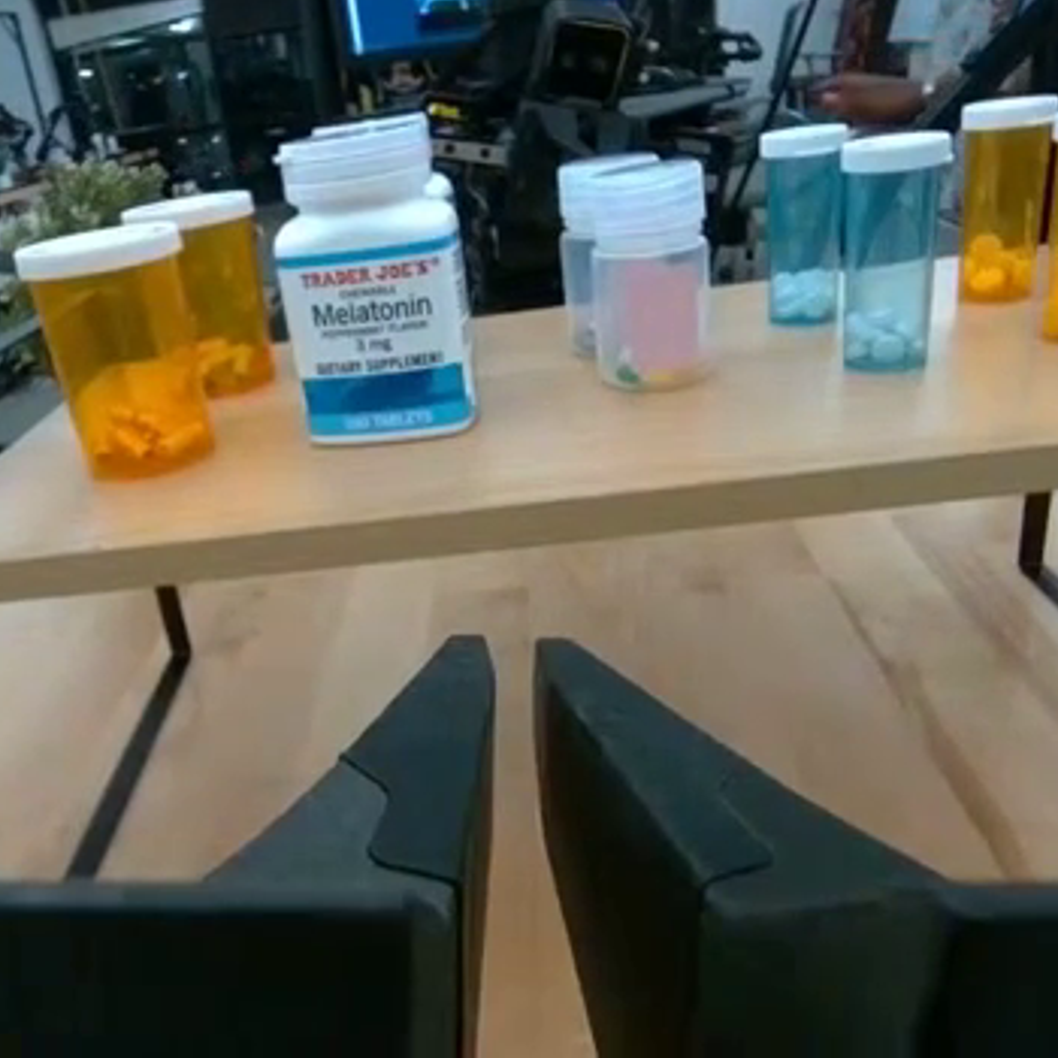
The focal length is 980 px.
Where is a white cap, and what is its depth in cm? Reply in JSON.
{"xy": [101, 252], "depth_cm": 25.8}
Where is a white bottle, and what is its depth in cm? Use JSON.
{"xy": [370, 240], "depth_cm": 25.6}
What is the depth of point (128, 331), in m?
0.27
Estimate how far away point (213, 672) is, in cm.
45.2
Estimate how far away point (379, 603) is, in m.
0.49
